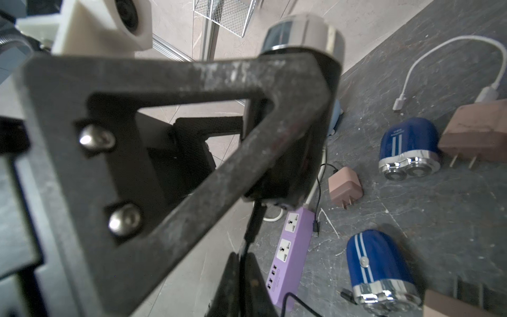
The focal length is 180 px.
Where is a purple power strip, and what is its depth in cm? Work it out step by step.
Position in the image: (293, 246)
Edge pixels: (275, 252), (305, 261)
Size in pixels = √((305 − 275)² + (261 − 252)²) = 31 px
Actual size ≈ 5.5 cm
Depth = focal length × actual size / size in pixels = 180 × 5.5 / 31 = 31.9 cm
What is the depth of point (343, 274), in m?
0.238
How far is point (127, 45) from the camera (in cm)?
10.0
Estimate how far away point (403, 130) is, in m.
0.219
